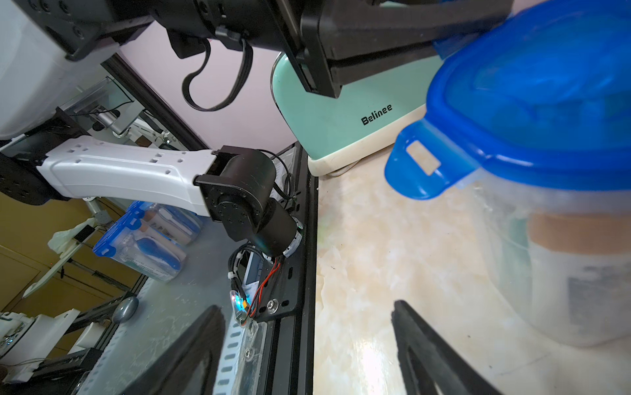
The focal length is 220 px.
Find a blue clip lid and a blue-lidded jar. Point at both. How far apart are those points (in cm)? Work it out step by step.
Blue clip lid: at (529, 96), depth ≈ 7.9 cm
Blue-lidded jar: at (522, 130), depth ≈ 7.4 cm
Offset in the image plane ≈ 1.4 cm
Depth offset = 7.9 - 7.4 = 0.5 cm
Straight-line distance = √(offset in the image plane² + depth offset²) = √(1.4² + 0.5²) = 1.5 cm
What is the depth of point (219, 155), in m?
0.268
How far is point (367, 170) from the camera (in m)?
0.348
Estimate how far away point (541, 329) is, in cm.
14.0
